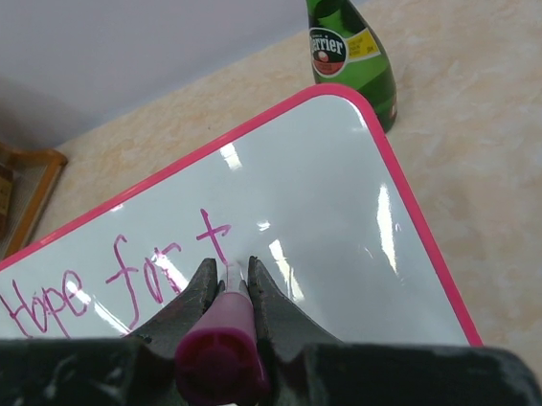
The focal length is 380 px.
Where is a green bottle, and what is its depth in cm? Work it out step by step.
Location: (349, 55)
Endpoints: (312, 62), (383, 49)
Apparent size = √((383 − 312)² + (62 − 49)²) = 72 px
Real size ≈ 6.0 cm
Depth = focal length × real size / apparent size = 380 × 6.0 / 72 = 31.7 cm
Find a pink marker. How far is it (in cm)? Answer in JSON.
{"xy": [219, 366], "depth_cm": 6.6}
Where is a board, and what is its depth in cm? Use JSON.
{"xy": [302, 189], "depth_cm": 19.6}
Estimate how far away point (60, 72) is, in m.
0.609
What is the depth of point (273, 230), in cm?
20.4
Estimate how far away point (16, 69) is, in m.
0.601
